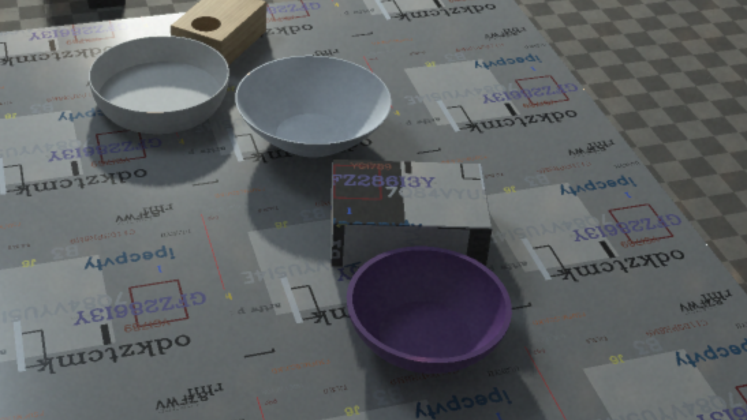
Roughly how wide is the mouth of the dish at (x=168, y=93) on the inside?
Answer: 12 cm.
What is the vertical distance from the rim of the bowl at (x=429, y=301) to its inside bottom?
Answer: 3 cm.
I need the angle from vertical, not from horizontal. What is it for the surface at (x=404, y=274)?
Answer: 35°.
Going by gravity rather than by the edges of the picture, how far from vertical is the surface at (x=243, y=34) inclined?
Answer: 0°.
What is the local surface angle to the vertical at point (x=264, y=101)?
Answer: 44°.
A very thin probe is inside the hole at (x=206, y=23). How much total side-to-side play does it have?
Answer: 3 cm.
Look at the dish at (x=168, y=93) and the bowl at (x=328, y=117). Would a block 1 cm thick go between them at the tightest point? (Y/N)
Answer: Y.
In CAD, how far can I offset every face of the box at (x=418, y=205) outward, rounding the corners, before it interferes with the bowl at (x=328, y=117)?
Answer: 2 cm.
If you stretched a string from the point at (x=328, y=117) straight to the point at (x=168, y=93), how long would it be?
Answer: 15 cm.
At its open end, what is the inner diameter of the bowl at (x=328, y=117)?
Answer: 13 cm.
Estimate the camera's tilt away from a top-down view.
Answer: 50°.
